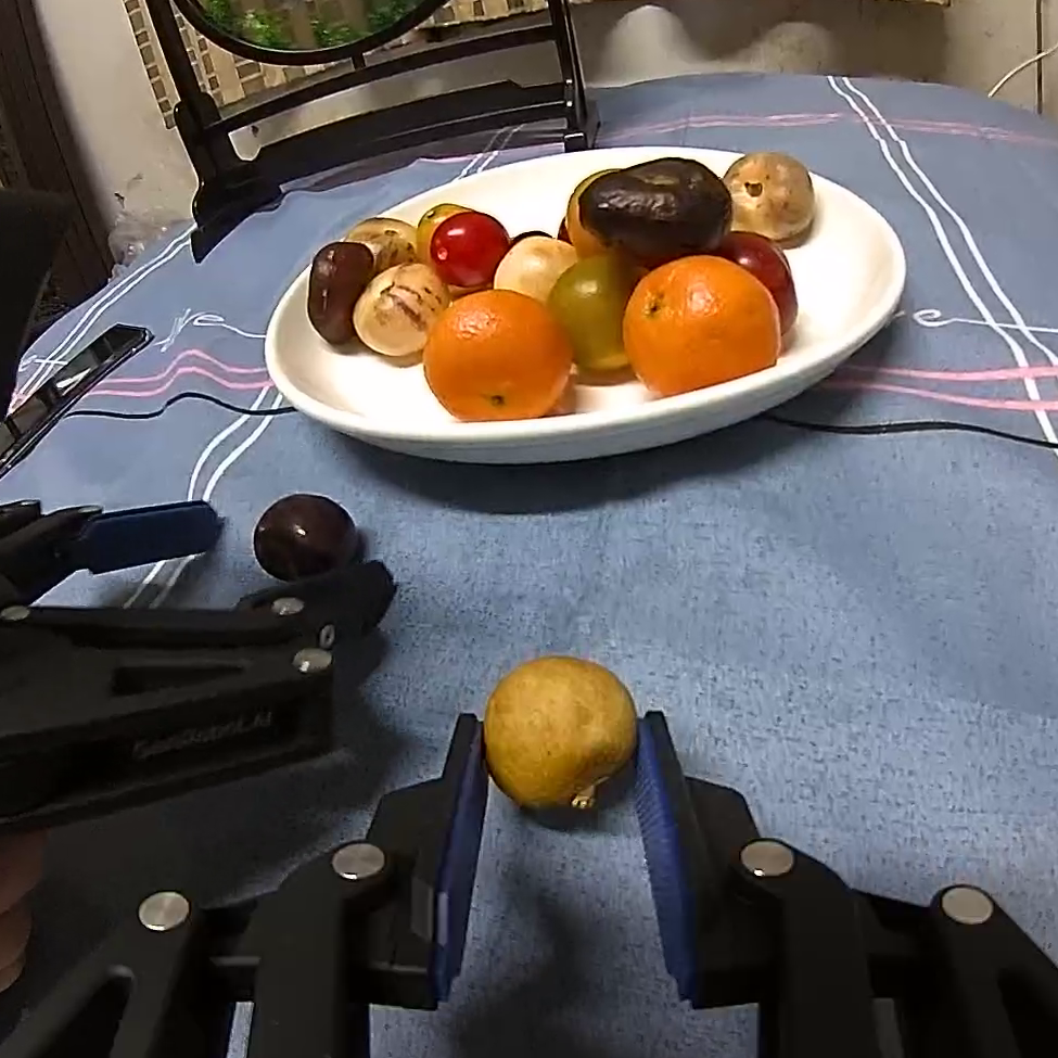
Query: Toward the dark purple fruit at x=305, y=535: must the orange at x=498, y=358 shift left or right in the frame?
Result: left
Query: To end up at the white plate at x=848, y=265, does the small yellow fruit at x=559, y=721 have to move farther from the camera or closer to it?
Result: farther
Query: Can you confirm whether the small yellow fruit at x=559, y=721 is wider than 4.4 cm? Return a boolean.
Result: false
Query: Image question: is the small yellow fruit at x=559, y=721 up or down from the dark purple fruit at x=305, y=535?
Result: down
